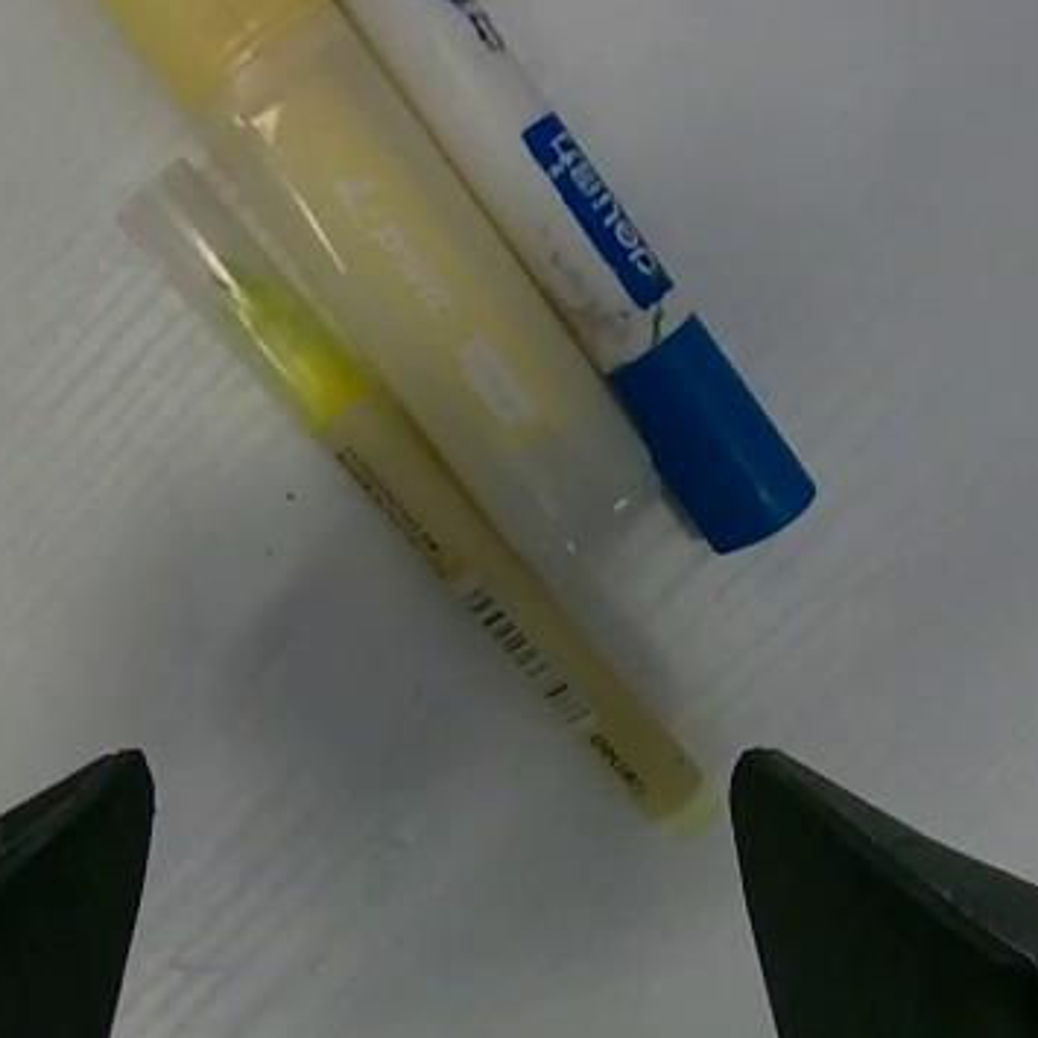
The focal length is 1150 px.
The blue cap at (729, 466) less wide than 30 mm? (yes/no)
Yes
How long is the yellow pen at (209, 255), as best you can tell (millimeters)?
122 mm
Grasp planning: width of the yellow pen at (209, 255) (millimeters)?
10 mm
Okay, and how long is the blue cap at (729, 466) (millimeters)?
29 mm
